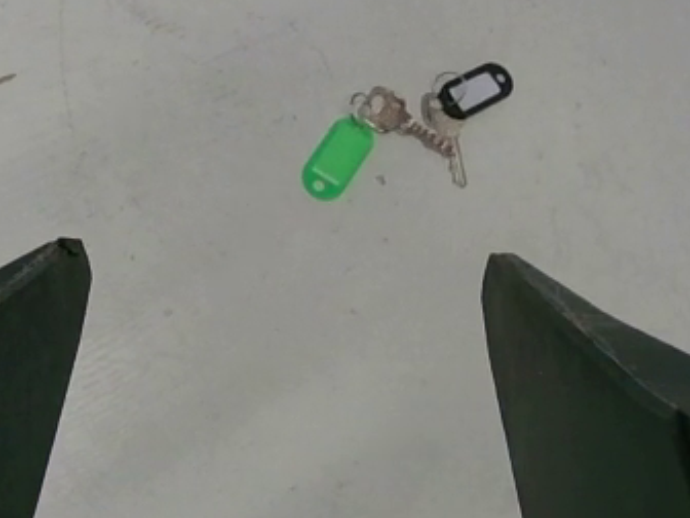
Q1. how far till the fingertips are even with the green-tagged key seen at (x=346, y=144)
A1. Approx. 0.183 m.

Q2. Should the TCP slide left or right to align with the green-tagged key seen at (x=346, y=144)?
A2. Looks like right.

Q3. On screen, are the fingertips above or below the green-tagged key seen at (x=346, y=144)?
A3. In the frame, the fingertips are below the green-tagged key seen at (x=346, y=144).

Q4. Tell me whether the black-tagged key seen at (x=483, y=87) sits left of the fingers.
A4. No

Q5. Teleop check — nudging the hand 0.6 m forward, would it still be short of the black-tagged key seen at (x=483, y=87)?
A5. No

